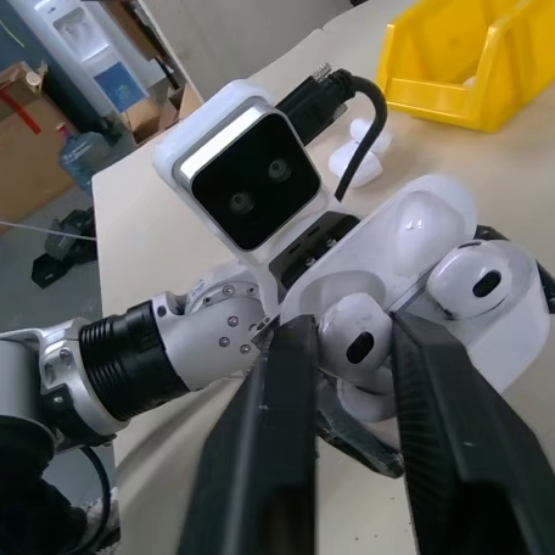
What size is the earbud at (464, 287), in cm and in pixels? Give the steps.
Physical size: about 1.8 cm
Edges: (443, 309), (500, 252)
Size in pixels = sqrt((500 - 443)^2 + (309 - 252)^2) = 81 px
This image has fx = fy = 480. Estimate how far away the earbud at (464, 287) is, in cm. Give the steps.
Depth = focal length * physical size / size in pixels = 480 * 1.8 / 81 = 10.7 cm
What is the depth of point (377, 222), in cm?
11.8
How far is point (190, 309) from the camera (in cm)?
23.3
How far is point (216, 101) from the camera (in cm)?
17.0
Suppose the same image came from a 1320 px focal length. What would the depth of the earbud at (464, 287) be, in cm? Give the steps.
Depth = focal length * physical size / size in pixels = 1320 * 1.8 / 81 = 29.3 cm
